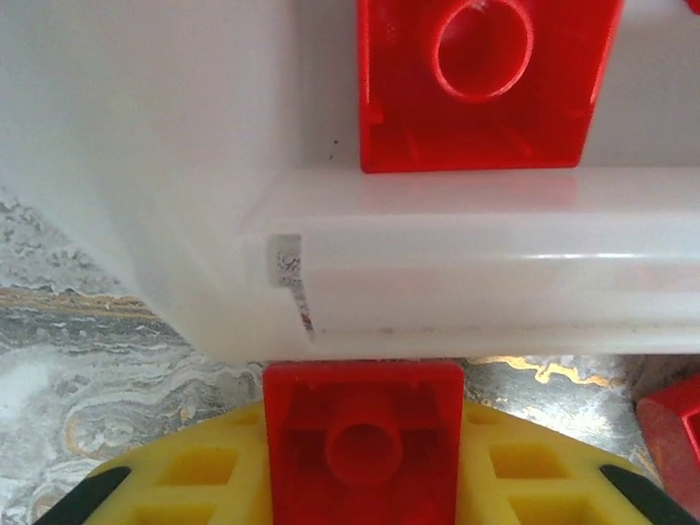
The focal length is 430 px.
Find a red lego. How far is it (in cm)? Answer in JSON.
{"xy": [363, 434], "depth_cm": 6.6}
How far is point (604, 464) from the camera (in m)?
0.06
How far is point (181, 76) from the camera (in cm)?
8.0
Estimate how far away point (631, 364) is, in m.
0.09
